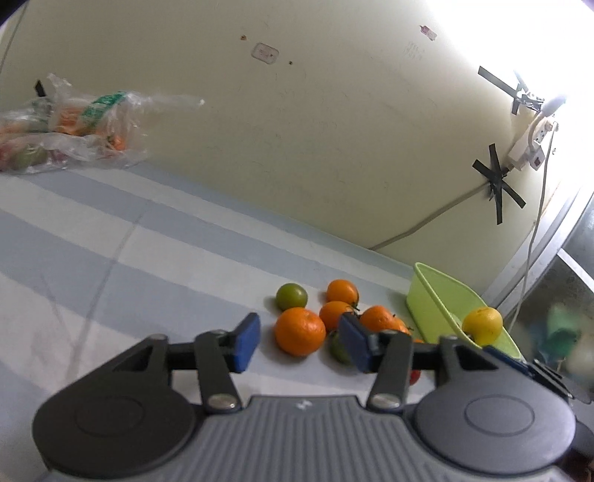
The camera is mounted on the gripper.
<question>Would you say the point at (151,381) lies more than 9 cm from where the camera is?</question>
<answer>No</answer>
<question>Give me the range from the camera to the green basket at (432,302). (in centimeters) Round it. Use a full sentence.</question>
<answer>The z-distance from the camera to the green basket at (432,302) is 30 cm.</answer>
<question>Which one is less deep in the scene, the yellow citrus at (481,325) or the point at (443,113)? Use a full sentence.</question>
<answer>Weighing the yellow citrus at (481,325) against the point at (443,113) for camera distance, the nearer is the yellow citrus at (481,325).</answer>
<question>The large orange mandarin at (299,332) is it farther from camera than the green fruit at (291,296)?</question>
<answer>No</answer>
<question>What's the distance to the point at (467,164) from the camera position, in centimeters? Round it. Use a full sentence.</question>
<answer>Relative to the camera, the point at (467,164) sits at a depth of 44 cm.</answer>
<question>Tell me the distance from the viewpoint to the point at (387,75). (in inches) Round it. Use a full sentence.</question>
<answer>Measured from the camera, the point at (387,75) is 13 in away.</answer>
